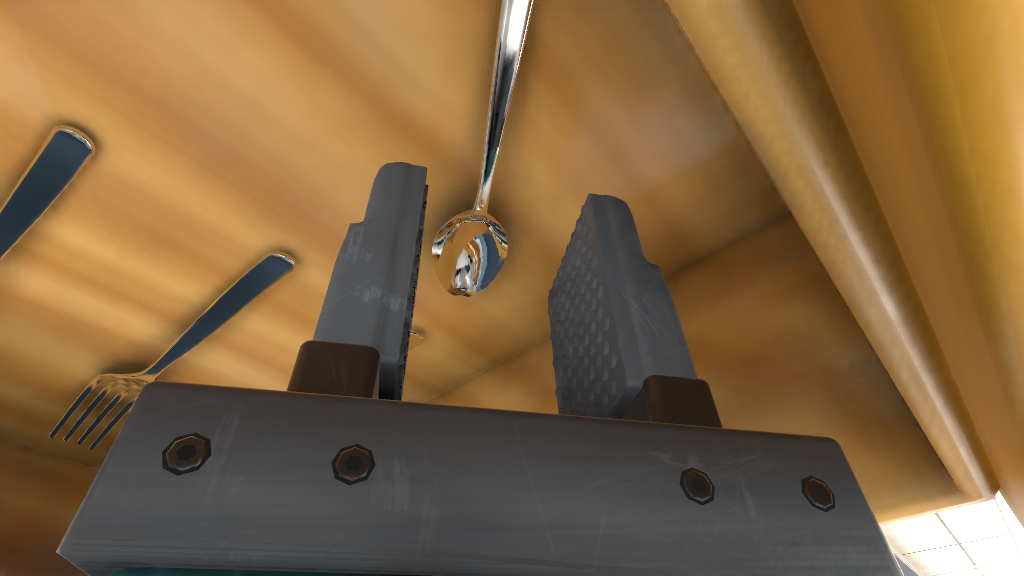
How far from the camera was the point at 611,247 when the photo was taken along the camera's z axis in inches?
4.25

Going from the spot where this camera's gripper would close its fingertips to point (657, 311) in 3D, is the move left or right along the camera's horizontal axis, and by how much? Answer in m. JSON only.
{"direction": "right", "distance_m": 0.031}

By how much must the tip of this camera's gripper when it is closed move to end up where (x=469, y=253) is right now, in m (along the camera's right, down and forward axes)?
(-0.013, -0.002, 0.078)

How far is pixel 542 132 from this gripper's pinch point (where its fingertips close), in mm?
59

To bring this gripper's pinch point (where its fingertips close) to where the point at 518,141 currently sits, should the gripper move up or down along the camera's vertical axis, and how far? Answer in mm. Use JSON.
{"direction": "up", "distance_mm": 37}

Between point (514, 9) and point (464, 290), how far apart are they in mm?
110

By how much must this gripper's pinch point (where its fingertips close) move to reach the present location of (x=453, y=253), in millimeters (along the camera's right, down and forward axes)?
(-19, -2, 77)

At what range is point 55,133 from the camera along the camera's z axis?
0.540 ft

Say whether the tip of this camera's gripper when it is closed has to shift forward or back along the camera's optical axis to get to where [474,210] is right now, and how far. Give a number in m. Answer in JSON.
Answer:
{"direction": "forward", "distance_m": 0.048}

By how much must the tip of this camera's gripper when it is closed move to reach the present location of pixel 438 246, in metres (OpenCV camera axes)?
(-0.024, -0.004, 0.068)

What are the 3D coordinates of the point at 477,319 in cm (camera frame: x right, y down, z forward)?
(-1.6, 1.5, 24.4)

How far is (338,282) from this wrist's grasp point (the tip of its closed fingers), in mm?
52

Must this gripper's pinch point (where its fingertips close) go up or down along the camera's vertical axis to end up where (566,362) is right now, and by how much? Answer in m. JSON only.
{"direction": "down", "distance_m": 0.029}

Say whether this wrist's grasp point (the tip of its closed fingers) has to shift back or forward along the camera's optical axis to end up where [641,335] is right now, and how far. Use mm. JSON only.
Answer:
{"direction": "back", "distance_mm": 39}

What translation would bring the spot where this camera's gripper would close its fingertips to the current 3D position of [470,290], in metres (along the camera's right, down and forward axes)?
(-0.013, 0.013, 0.086)

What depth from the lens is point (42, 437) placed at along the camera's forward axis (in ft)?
1.046

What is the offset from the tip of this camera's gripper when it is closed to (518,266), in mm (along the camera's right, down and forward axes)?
(7, 3, 88)

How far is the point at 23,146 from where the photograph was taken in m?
0.172
